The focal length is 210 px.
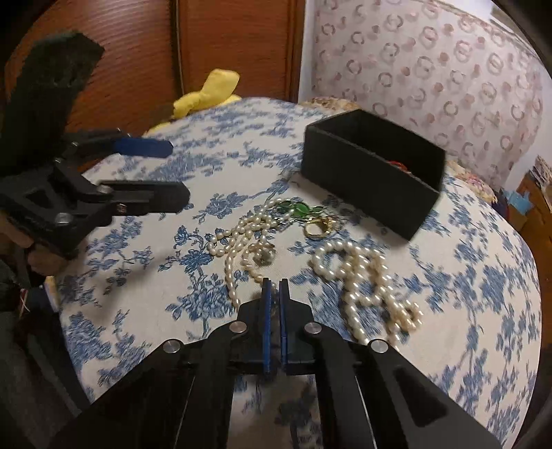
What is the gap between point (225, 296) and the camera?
131 millimetres

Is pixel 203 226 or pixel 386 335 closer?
pixel 386 335

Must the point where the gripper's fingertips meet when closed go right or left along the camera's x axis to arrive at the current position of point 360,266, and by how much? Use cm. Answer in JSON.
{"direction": "right", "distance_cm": 5.6}

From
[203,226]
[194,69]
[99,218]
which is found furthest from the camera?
[194,69]

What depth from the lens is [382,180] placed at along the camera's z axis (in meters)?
0.150

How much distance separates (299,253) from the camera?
154mm

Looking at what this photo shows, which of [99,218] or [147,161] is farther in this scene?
[147,161]

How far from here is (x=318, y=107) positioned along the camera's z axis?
109.1 cm

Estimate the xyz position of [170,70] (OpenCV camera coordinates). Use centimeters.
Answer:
(-42.0, -65.1, 58.9)

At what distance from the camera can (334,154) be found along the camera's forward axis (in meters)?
0.168

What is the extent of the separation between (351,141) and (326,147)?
118mm

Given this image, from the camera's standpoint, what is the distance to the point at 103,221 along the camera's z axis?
7.7cm

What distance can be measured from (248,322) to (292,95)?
1.470 m

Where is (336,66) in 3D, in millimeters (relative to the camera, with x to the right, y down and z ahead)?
(608, -1643, 1560)

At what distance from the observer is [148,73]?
1.724 feet

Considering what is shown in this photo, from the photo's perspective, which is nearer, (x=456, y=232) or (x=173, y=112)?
(x=456, y=232)

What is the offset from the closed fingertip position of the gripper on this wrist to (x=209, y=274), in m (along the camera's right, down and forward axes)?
(-0.046, -0.008, 0.011)

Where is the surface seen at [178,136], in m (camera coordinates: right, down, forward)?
(-0.150, -0.149, 0.282)

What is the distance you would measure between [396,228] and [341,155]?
79 mm

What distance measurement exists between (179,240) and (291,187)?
11.3 cm

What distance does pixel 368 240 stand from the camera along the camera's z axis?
163mm

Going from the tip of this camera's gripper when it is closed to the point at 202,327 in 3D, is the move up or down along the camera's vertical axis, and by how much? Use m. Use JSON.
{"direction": "down", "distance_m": 0.021}

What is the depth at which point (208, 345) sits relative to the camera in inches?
2.64

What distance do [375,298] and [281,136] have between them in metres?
0.241

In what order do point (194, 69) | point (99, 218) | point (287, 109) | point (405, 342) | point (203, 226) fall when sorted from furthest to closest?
point (194, 69) > point (287, 109) > point (203, 226) > point (405, 342) > point (99, 218)

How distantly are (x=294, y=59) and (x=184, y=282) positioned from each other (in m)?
1.424

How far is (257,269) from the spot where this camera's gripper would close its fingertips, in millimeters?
23
